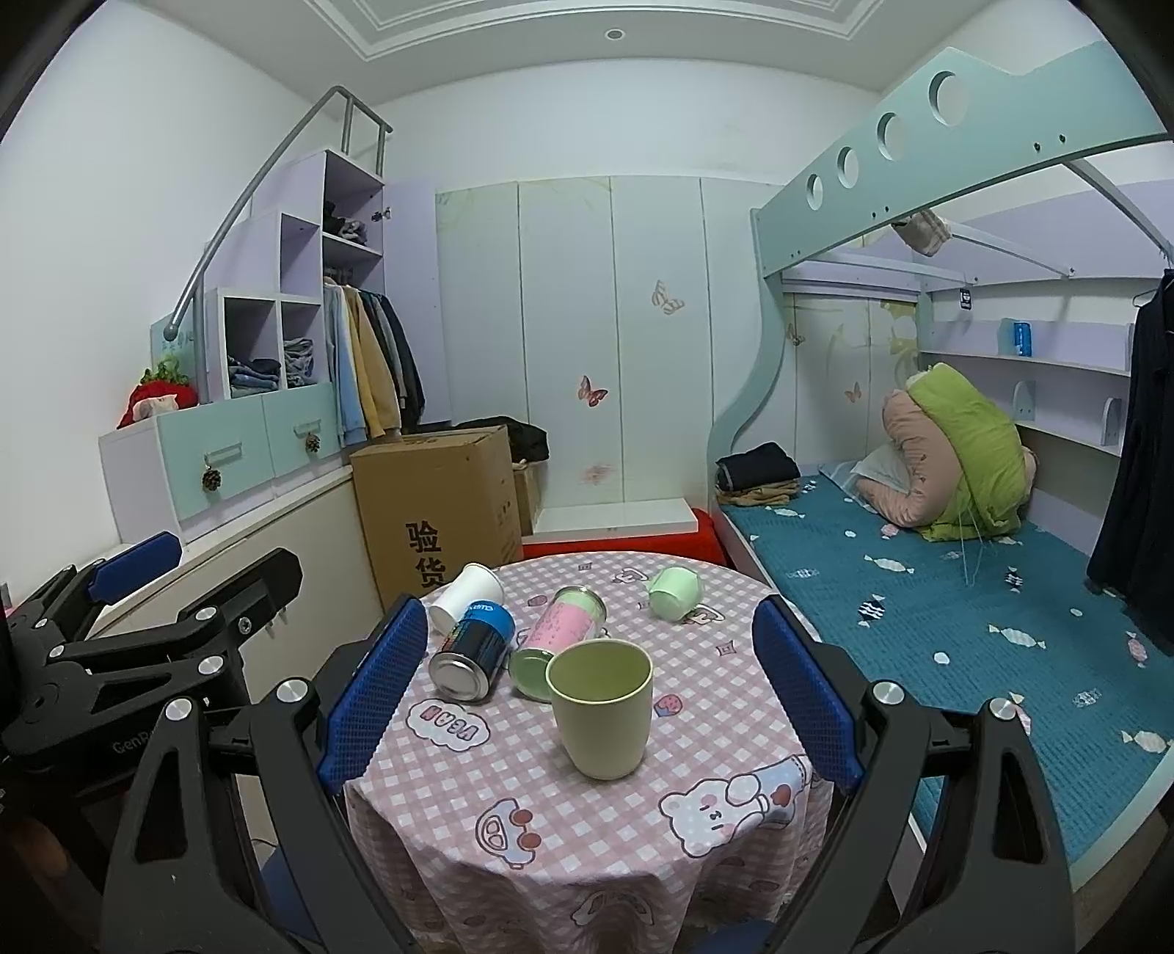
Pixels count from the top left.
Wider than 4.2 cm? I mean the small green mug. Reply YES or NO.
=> YES
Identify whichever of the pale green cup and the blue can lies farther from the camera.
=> blue can
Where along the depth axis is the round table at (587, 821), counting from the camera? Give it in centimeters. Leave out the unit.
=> 27.0
